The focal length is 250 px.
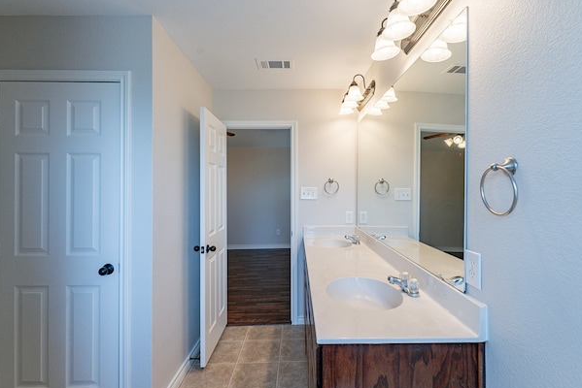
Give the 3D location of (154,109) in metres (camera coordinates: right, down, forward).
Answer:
(-0.83, -0.52, 1.52)

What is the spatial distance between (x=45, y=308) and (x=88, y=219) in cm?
58

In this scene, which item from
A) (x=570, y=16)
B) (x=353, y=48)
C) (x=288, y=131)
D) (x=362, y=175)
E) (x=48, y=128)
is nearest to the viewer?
(x=570, y=16)

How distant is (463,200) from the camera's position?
0.99m

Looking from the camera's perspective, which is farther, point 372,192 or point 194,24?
point 372,192

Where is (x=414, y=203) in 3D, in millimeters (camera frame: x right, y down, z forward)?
(736, 53, 1508)

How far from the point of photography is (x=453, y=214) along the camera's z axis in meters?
1.11

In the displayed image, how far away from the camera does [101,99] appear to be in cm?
150

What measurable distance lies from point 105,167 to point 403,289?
1783 millimetres

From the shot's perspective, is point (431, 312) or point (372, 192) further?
point (372, 192)

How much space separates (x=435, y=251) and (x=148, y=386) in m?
1.78

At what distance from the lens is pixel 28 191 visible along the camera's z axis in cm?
149

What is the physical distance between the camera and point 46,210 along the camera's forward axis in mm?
1499

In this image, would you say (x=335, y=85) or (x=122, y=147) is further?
(x=335, y=85)

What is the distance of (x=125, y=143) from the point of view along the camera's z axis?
58.9 inches

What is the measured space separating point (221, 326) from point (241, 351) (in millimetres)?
340

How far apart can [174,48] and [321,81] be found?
130 cm

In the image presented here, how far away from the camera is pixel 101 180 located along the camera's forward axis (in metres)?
1.50

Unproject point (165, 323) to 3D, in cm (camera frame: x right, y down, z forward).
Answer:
(-83, 86, 170)

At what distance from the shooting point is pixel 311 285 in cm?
136

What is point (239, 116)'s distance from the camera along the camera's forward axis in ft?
8.66

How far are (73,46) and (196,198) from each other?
1.28 metres

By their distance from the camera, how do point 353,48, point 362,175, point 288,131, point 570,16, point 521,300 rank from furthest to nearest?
point 288,131
point 362,175
point 353,48
point 521,300
point 570,16
